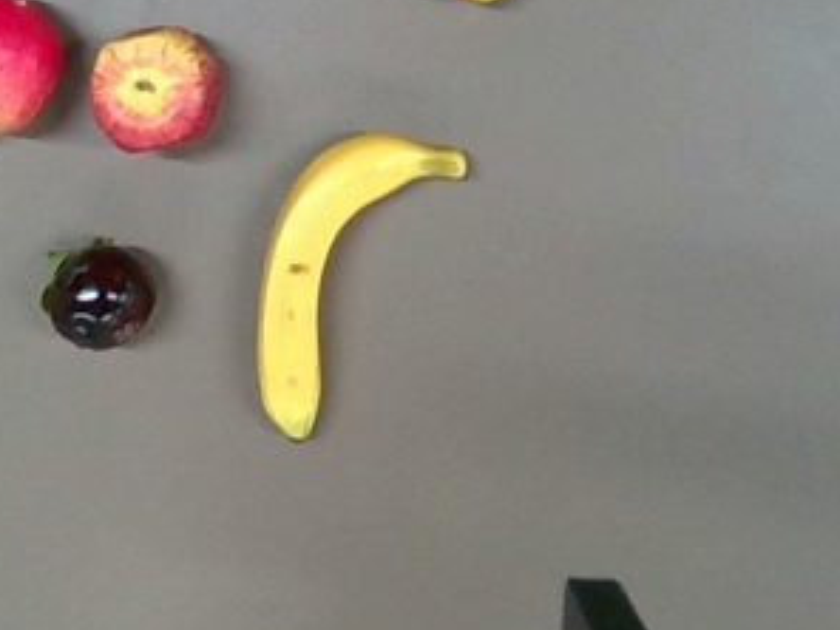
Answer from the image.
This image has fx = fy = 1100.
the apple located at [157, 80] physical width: 6.9 centimetres.
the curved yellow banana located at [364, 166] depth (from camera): 60.7 centimetres.
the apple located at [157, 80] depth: 57.9 centimetres.
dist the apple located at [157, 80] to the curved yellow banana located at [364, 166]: 12.2 centimetres.
